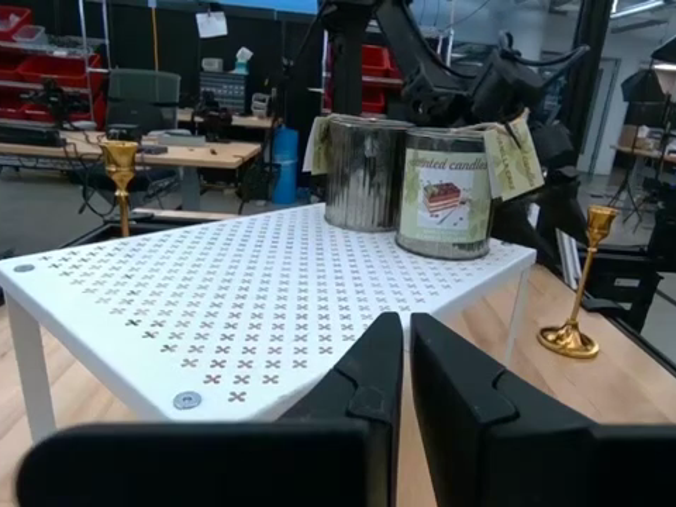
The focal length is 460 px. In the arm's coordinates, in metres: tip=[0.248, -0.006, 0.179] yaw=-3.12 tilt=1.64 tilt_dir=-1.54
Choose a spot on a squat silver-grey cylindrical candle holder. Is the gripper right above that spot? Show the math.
Squat silver-grey cylindrical candle holder: at (366, 141)
Where the gripper would land: below the picture
Error right in the picture ≈ -0.016 m
Error up in the picture ≈ 0.278 m
Picture right, in the arm's axes = (cos(yaw), sin(yaw)) = (cos(-3.12), sin(-3.12)) = (-1.000, -0.022)
Picture up, in the arm's axes = (-sin(yaw), cos(yaw)) = (0.022, -1.000)
Move = error right × picture right + error up × picture up = -0.016 × (-1.000, -0.022) + 0.278 × (0.022, -1.000) = (0.022, -0.278) m
Target = tip + move = (0.248, -0.006) + (0.022, -0.278) = (0.270, -0.284) m
Distance to move = √(0.022² + (-0.278)²) = 0.279 m
Lined up (within 0.02 m)? 0.279 ≥ 0.02, so no
